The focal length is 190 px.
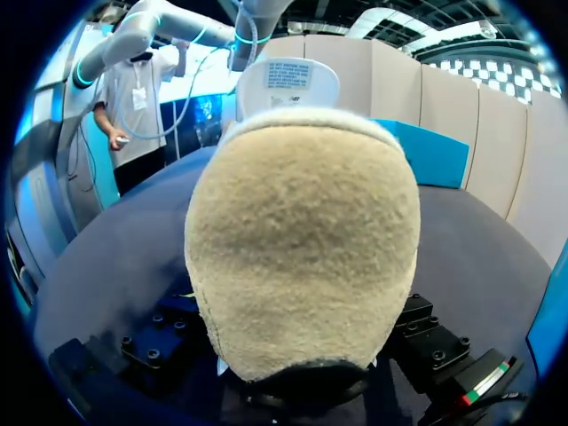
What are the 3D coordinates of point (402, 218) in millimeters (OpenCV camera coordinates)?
(30, 0, 48)

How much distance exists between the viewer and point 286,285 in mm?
49

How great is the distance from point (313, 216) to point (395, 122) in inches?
15.61

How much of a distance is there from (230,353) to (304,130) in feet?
0.248

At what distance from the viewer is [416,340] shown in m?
0.048

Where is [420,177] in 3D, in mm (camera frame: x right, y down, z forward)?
(304, -102, 379)

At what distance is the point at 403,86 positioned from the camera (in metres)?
1.386

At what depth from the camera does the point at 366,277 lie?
0.050m

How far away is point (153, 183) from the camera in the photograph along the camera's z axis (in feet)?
1.225

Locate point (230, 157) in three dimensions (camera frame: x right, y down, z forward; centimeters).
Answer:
(-1.8, -1.6, 4.6)

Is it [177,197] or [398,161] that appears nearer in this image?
[398,161]

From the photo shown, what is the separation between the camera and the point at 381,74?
129.0 cm

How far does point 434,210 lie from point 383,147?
1.032 ft

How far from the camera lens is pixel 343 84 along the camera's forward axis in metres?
1.437

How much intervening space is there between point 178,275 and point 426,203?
392mm

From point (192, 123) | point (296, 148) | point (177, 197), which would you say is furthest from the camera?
point (192, 123)

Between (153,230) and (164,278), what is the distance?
105 mm

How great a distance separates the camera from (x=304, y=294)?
4.9 cm

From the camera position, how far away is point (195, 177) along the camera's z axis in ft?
1.261

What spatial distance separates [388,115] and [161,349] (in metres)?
2.106

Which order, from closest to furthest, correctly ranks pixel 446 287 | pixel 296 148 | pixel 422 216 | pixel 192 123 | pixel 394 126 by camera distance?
pixel 296 148 < pixel 446 287 < pixel 422 216 < pixel 394 126 < pixel 192 123

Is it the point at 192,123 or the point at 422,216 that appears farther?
the point at 192,123

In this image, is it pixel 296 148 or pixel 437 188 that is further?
pixel 437 188
